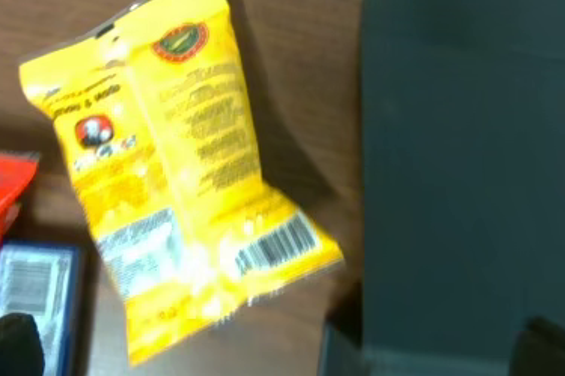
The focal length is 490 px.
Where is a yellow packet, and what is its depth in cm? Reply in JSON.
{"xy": [205, 238], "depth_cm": 21.8}
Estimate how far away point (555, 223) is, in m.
0.22
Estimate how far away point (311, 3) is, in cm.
28.0
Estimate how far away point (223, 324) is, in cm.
25.7
